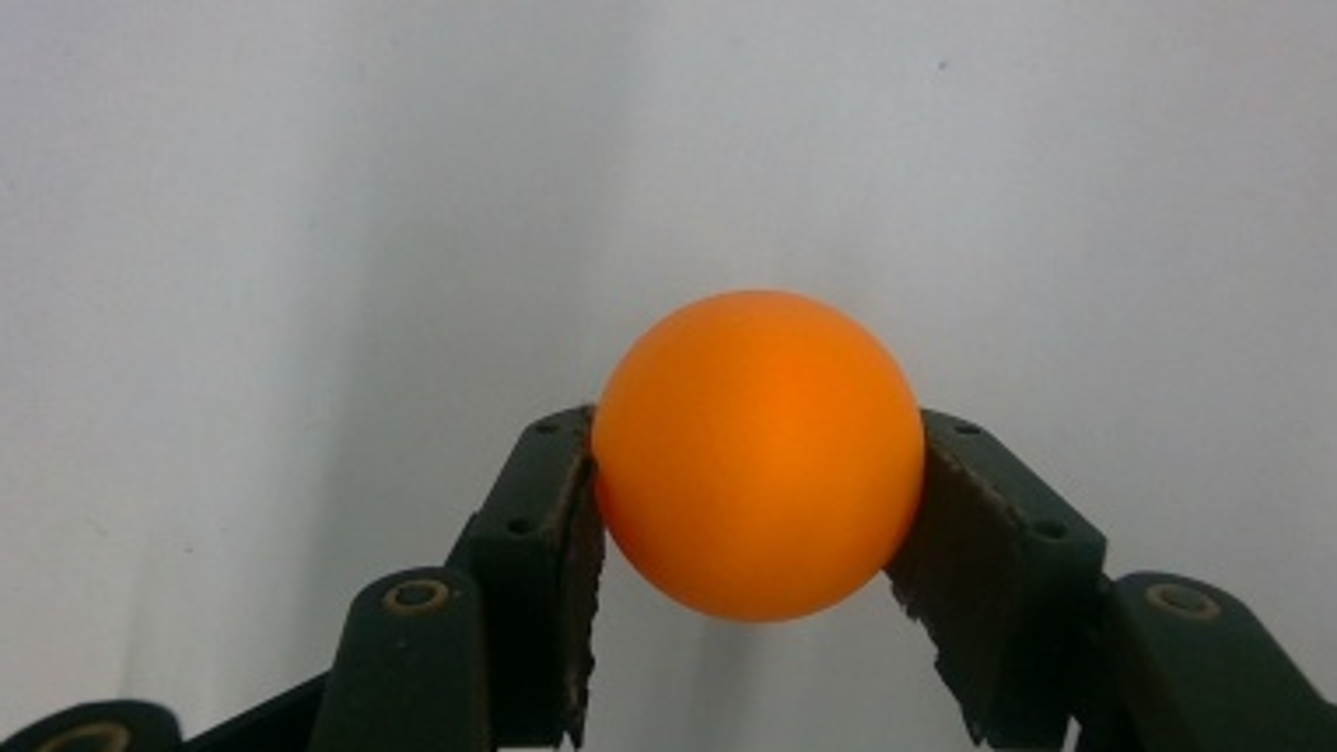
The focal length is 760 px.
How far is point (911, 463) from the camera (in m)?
0.080
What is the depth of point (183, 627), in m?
0.182
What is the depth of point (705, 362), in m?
0.079
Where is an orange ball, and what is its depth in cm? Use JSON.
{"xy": [757, 435], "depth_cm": 7.2}
